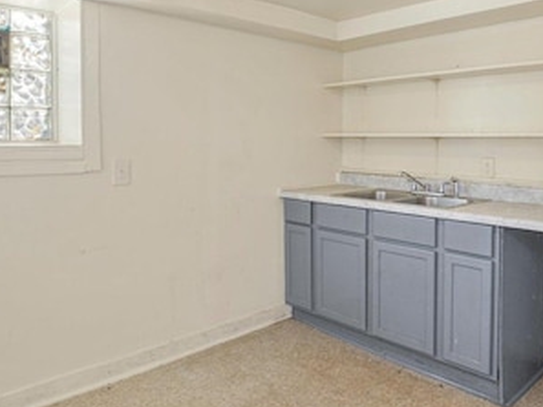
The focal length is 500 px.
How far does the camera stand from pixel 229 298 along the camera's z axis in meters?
3.36

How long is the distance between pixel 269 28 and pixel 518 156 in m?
1.76

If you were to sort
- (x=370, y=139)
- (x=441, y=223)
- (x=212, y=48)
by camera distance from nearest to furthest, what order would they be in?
(x=441, y=223)
(x=212, y=48)
(x=370, y=139)

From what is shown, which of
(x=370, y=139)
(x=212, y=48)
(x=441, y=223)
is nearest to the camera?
(x=441, y=223)

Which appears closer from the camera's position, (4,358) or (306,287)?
(4,358)

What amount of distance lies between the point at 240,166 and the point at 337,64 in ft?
4.00

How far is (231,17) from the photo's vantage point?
2.89 m

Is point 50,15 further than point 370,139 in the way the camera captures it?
No

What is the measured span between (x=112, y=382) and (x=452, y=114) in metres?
2.58

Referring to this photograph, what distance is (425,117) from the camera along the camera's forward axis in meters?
3.36

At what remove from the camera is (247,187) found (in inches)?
133

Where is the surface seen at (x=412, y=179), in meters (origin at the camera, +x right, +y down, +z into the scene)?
(1.00, -0.18, 3.41)

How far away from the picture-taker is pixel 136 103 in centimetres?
286

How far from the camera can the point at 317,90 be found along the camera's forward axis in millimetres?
3691

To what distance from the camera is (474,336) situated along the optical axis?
8.09ft

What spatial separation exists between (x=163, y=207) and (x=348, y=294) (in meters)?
1.24

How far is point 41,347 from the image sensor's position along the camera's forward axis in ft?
8.84

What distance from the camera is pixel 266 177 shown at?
11.4 ft

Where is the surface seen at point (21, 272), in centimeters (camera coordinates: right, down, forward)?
(-118, 31, 260)

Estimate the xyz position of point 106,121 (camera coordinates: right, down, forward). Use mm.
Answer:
(-869, -460, 2772)

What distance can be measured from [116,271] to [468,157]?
7.42 ft

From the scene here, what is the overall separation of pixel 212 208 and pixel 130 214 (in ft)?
1.72
